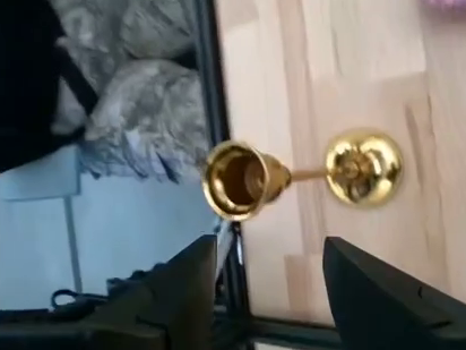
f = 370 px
teleop check: sideways distance from claw to the tall shiny gold metal candlestick at (355,170)?
Answer: 88 mm to the right
Still short of the tall shiny gold metal candlestick at (355,170) after the jaws advance 500 mm straight ahead? (Y/N)
Answer: N
